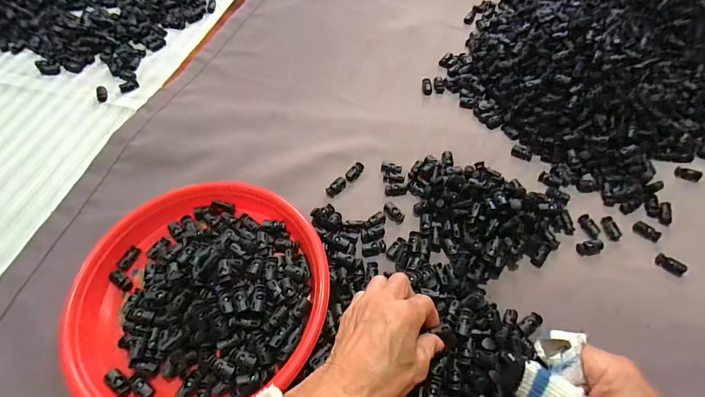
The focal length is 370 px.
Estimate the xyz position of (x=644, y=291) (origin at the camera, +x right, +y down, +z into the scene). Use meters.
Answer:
(0.320, 0.102, 0.408)

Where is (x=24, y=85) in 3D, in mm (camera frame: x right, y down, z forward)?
(-517, -178, 587)

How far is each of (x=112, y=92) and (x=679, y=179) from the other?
2.627 ft

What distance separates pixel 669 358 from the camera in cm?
38.0

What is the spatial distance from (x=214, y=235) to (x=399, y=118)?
0.985 feet

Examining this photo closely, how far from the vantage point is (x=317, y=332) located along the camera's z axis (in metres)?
0.36

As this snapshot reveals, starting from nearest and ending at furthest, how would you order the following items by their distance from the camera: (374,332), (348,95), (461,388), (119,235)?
(374,332) < (461,388) < (119,235) < (348,95)

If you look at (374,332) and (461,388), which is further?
(461,388)

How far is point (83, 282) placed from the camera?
383mm

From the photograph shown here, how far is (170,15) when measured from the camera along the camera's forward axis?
656 mm

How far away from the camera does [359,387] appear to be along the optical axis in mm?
254

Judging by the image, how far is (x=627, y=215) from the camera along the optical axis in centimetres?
45.1

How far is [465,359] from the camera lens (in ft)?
1.10

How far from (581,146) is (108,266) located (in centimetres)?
58.3

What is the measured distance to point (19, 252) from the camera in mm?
431

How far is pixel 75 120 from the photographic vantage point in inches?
21.21

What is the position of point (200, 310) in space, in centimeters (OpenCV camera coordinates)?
(-14.9, 11.0, 36.5)

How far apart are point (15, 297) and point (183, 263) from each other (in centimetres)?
18.4

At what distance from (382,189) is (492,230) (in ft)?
0.46

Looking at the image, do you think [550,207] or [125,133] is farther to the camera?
[125,133]

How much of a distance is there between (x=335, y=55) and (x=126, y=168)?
1.151ft

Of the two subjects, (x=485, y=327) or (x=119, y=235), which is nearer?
(x=485, y=327)

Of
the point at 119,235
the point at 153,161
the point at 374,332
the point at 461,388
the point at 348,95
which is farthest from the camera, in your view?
the point at 348,95
